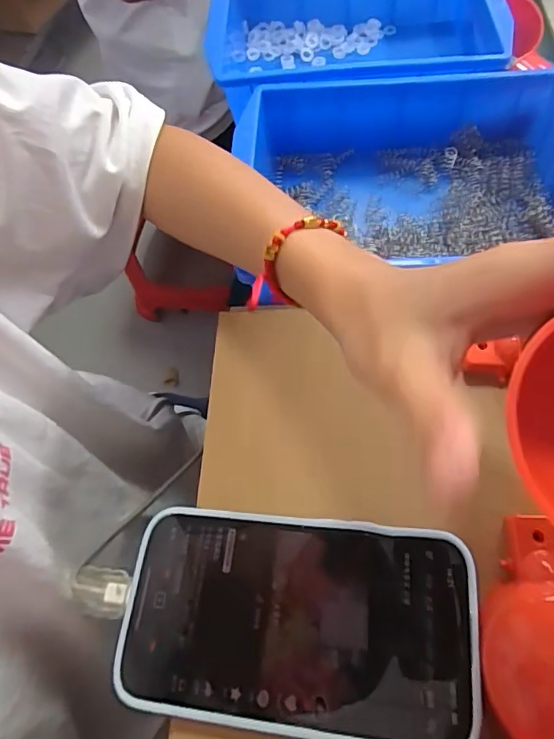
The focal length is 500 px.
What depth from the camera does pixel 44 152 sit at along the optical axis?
240 mm

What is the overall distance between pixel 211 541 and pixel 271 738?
75mm

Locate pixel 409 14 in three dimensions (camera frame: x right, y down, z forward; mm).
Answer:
(139, -373, 447)

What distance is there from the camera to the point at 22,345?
0.898 ft

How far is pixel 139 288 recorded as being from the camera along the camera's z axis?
113.6 cm

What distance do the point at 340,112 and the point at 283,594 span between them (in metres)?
0.331

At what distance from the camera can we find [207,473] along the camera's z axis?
0.881ft

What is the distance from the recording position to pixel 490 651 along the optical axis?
220 millimetres

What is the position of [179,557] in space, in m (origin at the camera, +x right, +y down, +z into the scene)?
(-0.042, 0.079, 0.262)

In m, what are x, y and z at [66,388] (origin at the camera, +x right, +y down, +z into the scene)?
(-0.117, 0.003, 0.309)

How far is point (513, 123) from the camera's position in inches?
13.94

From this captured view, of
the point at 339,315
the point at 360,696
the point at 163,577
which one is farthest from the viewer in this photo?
the point at 163,577

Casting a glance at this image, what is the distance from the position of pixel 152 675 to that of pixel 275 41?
510mm

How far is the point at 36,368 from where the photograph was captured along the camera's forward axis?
288 mm

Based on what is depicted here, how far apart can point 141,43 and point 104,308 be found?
2.081ft

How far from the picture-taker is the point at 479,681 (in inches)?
8.64

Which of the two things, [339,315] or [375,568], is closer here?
[339,315]

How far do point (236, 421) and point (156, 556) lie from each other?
0.068 m

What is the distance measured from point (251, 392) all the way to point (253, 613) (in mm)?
96

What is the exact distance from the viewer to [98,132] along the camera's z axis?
0.888ft

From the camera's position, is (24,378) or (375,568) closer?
(375,568)

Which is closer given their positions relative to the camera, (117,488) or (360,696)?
(360,696)

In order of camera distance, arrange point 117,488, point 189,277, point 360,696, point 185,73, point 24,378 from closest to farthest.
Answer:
point 360,696
point 24,378
point 117,488
point 185,73
point 189,277
